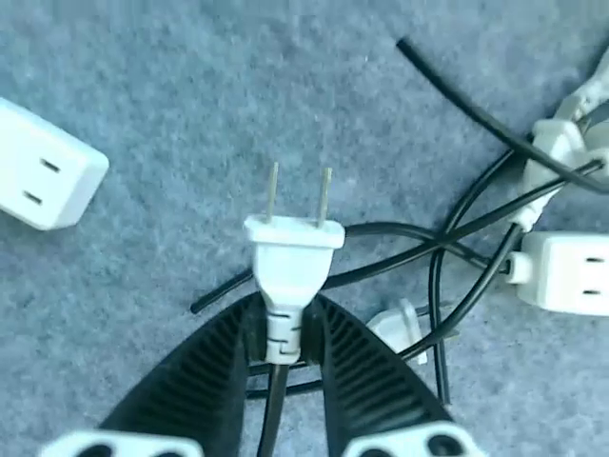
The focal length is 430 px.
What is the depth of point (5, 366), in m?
0.162
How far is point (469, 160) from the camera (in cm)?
16.6
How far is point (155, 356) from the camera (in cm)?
16.6
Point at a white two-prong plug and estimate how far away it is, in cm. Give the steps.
Pixel: (295, 248)
Endpoints: (252, 269), (332, 256)
Size in pixels = √((332 − 252)² + (269 − 256)²) = 81 px
Physical size ≈ 2.2 cm
Distance from the camera = focal length × physical size / size in pixels = 430 × 2.2 / 81 = 11.7 cm
